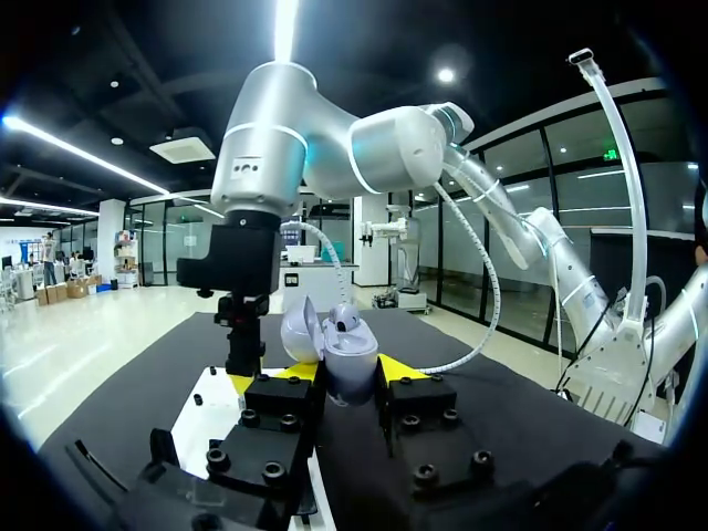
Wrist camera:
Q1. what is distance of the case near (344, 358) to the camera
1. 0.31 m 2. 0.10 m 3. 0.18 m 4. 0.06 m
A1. 2

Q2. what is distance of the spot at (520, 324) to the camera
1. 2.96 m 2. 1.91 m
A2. 2

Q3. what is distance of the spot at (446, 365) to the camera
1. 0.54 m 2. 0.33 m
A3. 2

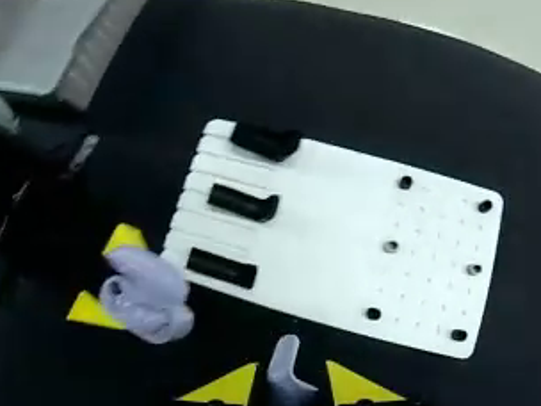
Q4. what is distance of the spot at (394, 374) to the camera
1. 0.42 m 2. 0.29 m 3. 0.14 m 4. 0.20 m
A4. 2

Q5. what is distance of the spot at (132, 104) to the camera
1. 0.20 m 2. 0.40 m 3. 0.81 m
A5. 2

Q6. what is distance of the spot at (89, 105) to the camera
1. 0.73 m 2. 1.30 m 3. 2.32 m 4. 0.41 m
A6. 4

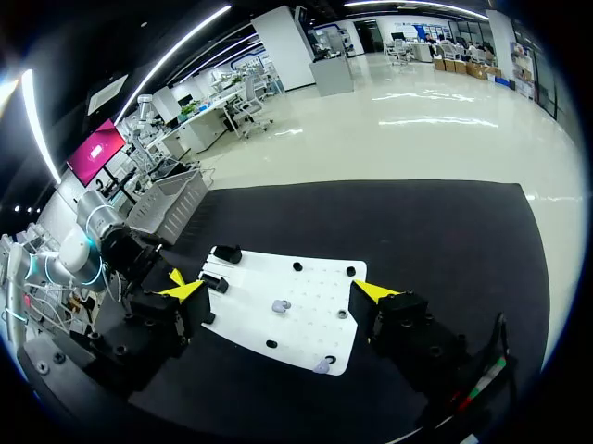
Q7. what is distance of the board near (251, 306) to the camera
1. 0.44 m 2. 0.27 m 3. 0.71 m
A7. 2

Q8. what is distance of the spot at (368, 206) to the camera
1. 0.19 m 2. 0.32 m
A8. 2

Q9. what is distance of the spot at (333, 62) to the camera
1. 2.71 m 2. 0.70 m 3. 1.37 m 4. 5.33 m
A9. 1

